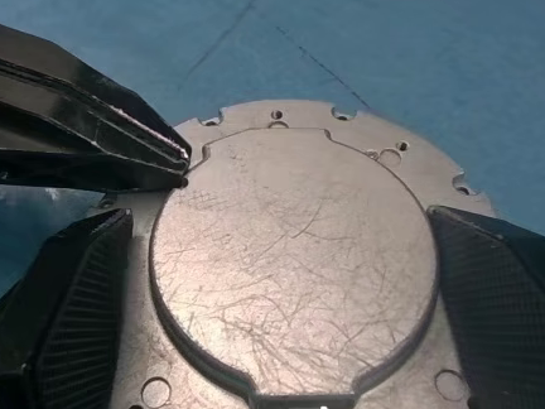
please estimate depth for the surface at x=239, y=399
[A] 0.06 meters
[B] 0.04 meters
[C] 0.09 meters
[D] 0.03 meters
C
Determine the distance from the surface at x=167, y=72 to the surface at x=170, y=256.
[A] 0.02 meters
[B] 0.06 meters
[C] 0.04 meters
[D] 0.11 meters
D
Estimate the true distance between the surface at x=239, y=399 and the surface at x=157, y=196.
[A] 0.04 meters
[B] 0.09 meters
A
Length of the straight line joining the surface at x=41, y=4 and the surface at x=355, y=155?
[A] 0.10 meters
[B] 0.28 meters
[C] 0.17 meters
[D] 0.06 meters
C
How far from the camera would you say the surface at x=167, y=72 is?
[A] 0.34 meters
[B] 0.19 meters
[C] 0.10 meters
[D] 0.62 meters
B
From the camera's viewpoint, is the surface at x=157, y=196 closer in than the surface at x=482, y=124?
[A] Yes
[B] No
A
